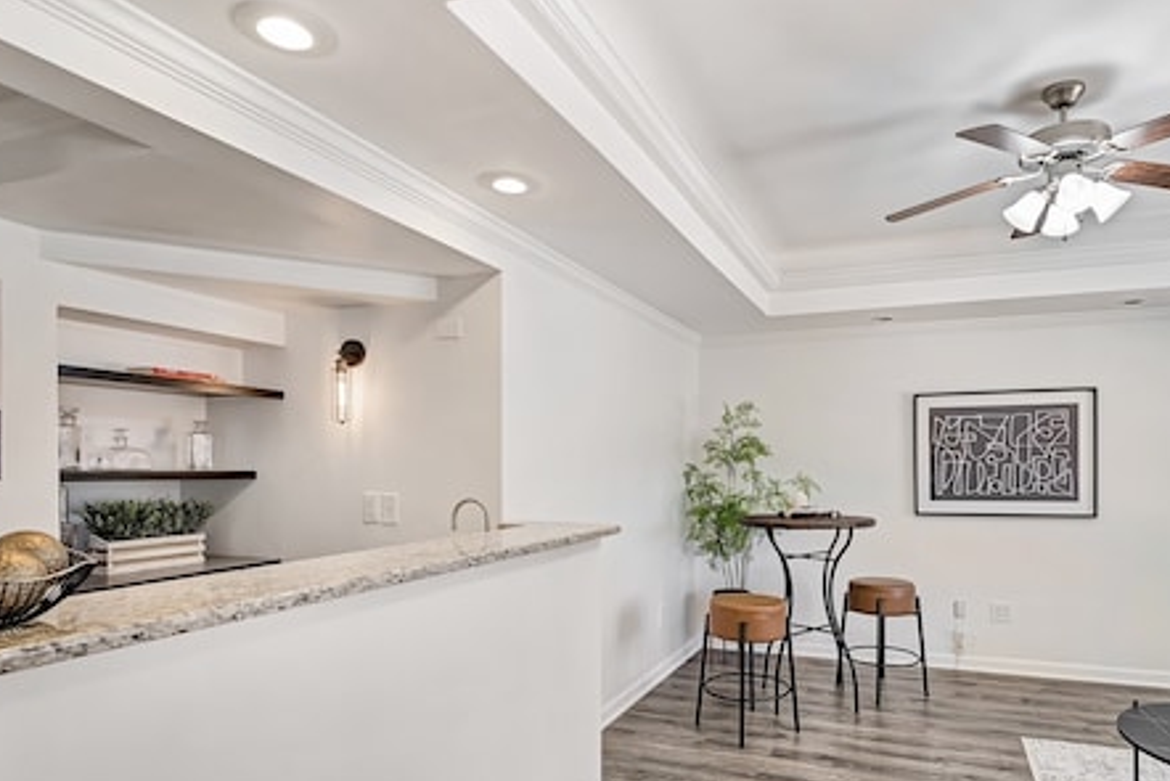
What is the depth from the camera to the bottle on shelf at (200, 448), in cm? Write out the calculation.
Edge pixels: (199, 420), (200, 470)
True span parallel to the image plane ≈ 24.7 cm
Apparent span = √((200 − 199)² + (470 − 420)²) = 50 px
Focal length ≈ 730 px
Distance = focal length × true span ÷ apparent span = 730 × 24.7 ÷ 50 = 360.6 cm
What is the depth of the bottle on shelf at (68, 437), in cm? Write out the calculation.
Edge pixels: (69, 407), (70, 468)
True span parallel to the image plane ≈ 25.7 cm
Apparent span = √((70 − 69)² + (468 − 407)²) = 61 px
Distance = focal length × true span ÷ apparent span = 730 × 25.7 ÷ 61 = 307.6 cm
